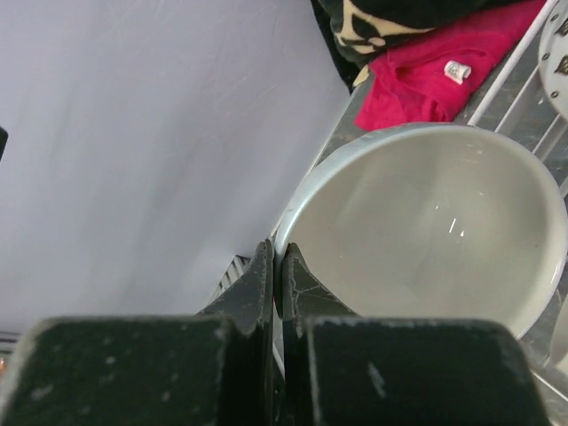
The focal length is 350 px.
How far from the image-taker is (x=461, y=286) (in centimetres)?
16.9

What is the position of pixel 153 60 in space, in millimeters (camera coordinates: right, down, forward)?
(-193, -227, 509)

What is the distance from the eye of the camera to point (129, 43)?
48.8 centimetres

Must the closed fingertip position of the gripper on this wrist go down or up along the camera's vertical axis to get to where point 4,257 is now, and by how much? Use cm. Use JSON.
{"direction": "down", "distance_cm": 5.4}

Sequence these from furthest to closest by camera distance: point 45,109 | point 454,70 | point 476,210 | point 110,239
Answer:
point 110,239
point 45,109
point 454,70
point 476,210

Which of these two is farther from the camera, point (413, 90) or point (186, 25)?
point (186, 25)

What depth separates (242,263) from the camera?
2.351 ft

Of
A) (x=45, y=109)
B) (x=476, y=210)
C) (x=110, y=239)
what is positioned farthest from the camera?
(x=110, y=239)

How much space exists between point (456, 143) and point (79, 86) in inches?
20.71

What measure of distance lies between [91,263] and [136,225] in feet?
0.344

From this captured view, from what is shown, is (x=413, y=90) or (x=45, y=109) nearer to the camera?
(x=413, y=90)

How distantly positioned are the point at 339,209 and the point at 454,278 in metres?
0.069

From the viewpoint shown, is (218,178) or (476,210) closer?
(476,210)

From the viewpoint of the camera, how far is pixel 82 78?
485mm

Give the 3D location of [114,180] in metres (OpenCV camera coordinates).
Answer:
(-0.279, -0.055, 0.567)

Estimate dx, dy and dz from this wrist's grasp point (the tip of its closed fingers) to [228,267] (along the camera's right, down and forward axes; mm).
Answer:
(-115, 96, 585)

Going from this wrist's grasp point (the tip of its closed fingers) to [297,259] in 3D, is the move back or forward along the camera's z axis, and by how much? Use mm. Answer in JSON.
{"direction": "back", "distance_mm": 32}

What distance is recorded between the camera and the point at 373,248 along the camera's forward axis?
17.1 cm

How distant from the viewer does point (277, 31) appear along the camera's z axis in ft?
1.822

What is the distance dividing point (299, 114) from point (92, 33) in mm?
341

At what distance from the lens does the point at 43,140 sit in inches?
19.73

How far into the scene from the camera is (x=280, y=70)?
58.7cm

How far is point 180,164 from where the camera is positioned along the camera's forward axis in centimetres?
59.7

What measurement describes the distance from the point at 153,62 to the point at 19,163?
0.245m

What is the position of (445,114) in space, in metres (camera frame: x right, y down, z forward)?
(0.183, -0.112, 0.388)

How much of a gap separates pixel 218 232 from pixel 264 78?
0.993 feet

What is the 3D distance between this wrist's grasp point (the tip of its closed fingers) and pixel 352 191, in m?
0.043
